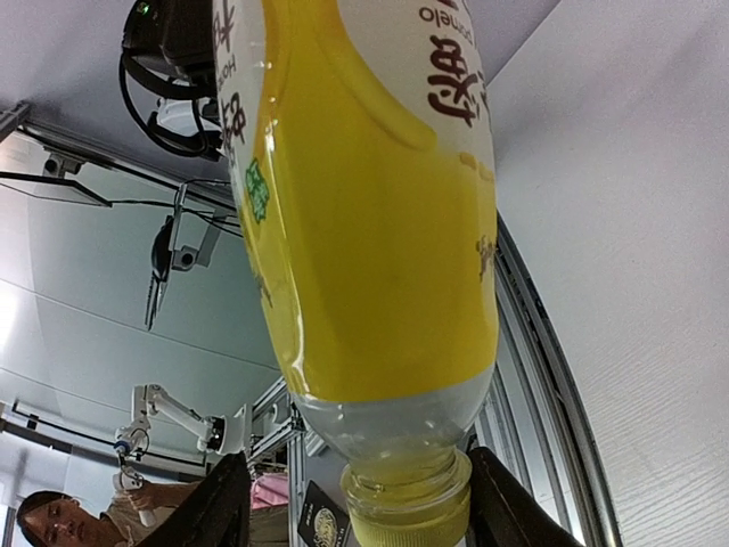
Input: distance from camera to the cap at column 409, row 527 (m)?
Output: 0.075 meters.
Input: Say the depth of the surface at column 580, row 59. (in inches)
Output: 15.9 inches.
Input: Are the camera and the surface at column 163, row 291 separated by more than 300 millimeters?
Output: Yes.
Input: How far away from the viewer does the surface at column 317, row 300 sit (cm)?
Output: 6.6 centimeters.
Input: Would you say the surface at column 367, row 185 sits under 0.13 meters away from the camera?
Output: Yes.
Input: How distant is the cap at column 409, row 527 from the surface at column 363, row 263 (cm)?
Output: 6.0 centimeters.
